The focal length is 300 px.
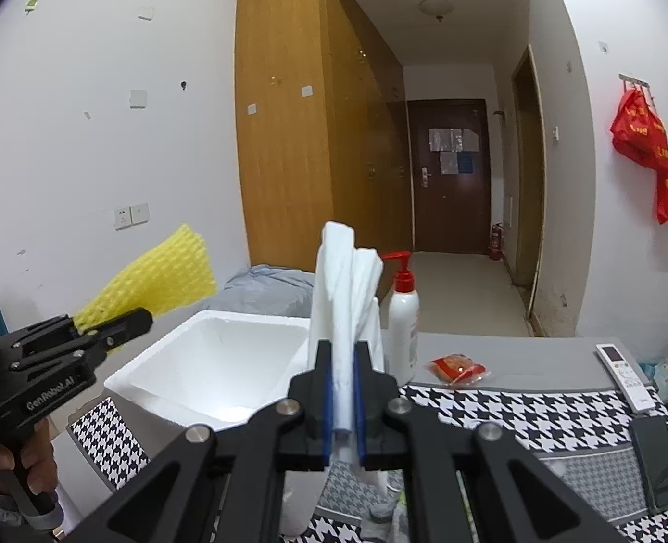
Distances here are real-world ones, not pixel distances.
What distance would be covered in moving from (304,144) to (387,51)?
6.807ft

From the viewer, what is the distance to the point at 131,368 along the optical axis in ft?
0.725

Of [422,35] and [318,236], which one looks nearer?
[318,236]

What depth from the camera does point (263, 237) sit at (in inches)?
67.10

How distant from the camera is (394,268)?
2911 mm

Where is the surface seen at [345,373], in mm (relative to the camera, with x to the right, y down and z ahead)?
(4, 35, 98)

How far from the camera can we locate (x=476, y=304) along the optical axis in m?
2.247

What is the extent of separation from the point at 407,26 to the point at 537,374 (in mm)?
3037

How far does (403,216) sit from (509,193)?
4.141ft

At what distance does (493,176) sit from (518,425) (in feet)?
12.021

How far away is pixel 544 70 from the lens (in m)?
1.138

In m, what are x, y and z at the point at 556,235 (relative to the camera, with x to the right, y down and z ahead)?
(1.322, -0.216, 1.379)

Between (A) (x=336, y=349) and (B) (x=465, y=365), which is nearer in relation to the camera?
(A) (x=336, y=349)

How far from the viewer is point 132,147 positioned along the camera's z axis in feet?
3.168

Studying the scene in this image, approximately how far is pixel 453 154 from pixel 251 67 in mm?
2796

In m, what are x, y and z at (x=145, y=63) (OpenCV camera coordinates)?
(-0.880, -0.958, 0.891)

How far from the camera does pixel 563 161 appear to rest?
3.838ft

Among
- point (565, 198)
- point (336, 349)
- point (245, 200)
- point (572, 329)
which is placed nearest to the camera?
point (336, 349)

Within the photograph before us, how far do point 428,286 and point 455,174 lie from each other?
5.462 feet

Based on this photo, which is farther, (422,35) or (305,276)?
(422,35)

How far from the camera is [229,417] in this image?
13.51 inches

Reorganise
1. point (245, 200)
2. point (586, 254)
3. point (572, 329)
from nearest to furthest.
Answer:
point (586, 254)
point (572, 329)
point (245, 200)

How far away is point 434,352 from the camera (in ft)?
1.605
